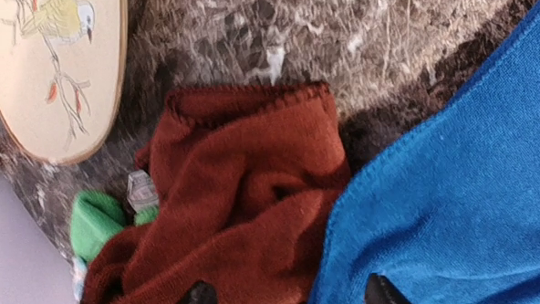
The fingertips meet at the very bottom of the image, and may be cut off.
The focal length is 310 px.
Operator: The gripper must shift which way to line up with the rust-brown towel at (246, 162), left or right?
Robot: It's left for the rust-brown towel at (246, 162).
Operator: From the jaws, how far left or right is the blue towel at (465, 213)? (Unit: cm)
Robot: Something like 9.3 cm to the right.
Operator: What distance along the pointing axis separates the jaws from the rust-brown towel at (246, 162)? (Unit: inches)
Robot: Approx. 2.7 in.
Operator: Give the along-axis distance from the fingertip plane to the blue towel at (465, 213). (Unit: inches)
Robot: 1.9 in.
